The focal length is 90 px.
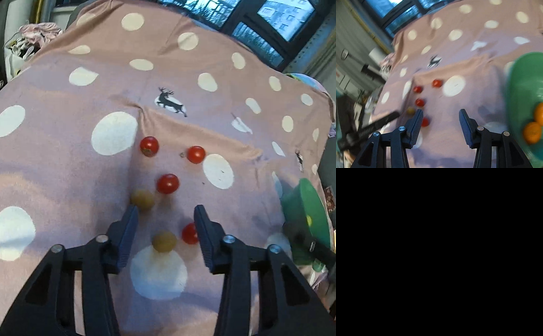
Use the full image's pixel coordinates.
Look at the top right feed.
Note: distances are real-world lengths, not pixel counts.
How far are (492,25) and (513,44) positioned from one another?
166 millimetres

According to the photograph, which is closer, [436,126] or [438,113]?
[436,126]

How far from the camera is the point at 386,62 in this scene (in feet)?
2.203

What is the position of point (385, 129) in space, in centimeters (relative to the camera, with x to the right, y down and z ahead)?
(-21.4, 17.2, 27.9)

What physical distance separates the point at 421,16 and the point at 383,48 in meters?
0.844

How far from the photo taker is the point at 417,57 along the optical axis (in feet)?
1.676

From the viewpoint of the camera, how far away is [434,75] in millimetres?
308

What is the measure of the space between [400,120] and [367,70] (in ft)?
4.154

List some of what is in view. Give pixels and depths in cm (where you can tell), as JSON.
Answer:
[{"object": "red tomato", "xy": [425, 122], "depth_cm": 21.2}, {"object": "green bowl", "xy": [520, 78]}]

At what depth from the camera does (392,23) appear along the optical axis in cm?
98.5

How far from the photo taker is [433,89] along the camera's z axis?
0.960 ft

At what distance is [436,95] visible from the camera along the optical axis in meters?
0.271

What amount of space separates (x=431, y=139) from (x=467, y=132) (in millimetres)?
151

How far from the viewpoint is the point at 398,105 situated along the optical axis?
12.86 inches

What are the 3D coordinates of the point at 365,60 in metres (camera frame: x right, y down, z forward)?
(-1.283, -0.423, 1.178)

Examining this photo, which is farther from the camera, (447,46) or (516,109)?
(447,46)

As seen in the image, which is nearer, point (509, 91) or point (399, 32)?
point (509, 91)

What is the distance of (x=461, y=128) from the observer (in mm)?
173
